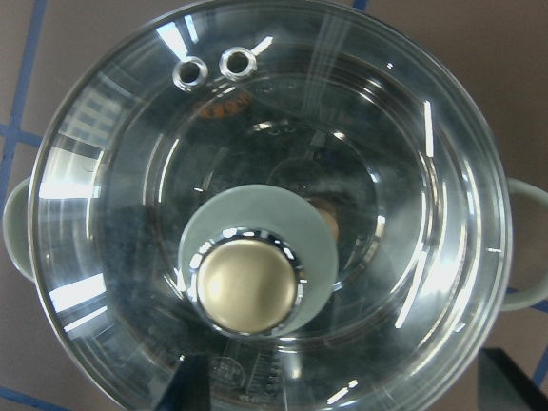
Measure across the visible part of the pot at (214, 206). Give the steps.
Physical size ≈ 23.6 cm
Edge pixels: (110, 53), (433, 400)
Apparent size = √((433 − 110)² + (400 − 53)²) = 474 px
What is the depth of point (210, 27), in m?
0.213
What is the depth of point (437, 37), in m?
0.328
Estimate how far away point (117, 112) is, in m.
0.222
